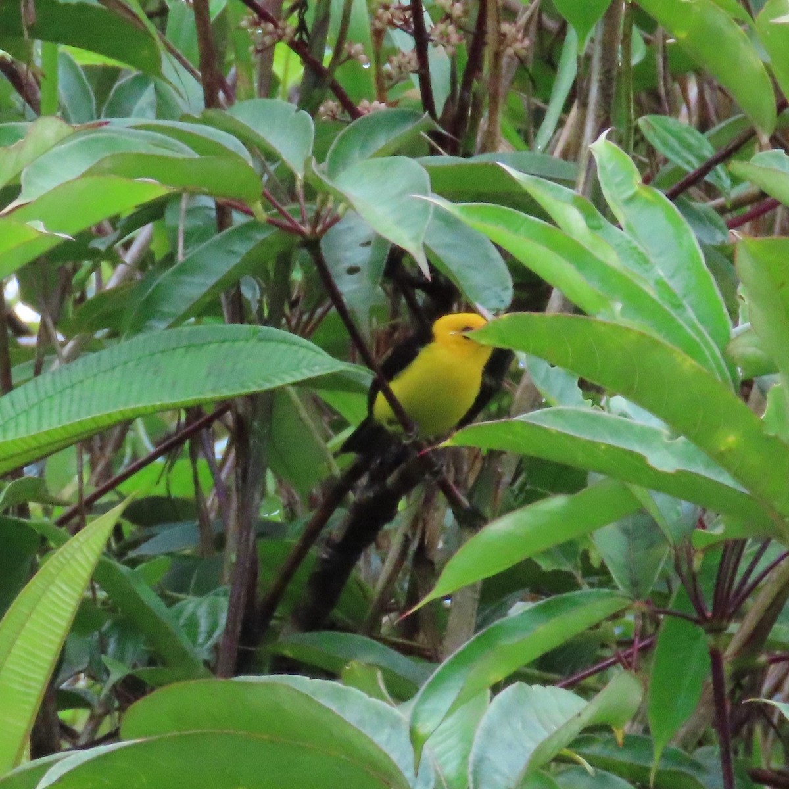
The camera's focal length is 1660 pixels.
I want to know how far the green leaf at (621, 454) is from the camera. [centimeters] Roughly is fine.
about 97 centimeters
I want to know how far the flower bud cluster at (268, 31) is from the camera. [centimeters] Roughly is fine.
about 136 centimeters
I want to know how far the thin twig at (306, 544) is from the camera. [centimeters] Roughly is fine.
about 135 centimeters
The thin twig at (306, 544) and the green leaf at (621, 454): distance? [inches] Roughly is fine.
about 17 inches
